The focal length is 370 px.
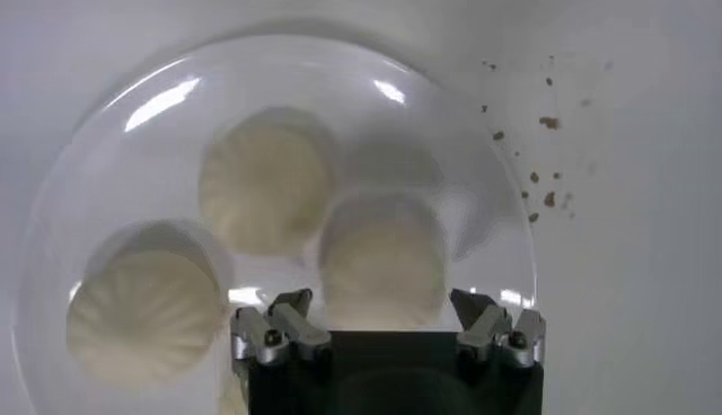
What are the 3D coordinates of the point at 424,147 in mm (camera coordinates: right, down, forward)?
(40, -42, 248)

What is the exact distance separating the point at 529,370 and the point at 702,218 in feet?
0.81

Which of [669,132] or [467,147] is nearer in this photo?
[467,147]

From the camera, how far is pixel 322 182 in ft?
0.77

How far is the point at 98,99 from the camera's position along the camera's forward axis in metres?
0.24

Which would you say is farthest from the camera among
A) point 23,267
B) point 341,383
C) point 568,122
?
point 568,122

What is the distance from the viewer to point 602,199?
275 millimetres

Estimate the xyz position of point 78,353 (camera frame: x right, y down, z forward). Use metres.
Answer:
(-0.155, 0.078, 0.197)

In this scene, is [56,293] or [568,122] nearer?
[56,293]

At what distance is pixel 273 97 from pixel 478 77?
144mm

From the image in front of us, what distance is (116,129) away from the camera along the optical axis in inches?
8.71

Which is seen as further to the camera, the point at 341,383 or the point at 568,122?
the point at 568,122

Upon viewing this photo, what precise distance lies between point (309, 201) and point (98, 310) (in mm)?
127

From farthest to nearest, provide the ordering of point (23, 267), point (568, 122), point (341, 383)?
1. point (568, 122)
2. point (23, 267)
3. point (341, 383)

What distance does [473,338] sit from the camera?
0.498 ft

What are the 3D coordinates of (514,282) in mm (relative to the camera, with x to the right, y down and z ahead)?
(106, 52, 259)

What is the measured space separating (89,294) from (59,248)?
0.163ft

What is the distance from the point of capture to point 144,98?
22.1 cm

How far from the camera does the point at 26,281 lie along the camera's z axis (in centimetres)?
21.8

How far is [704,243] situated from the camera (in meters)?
0.28

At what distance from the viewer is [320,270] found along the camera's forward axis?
0.25 metres

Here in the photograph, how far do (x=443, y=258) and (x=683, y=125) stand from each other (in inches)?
8.28

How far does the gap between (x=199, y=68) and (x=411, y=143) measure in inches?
5.54
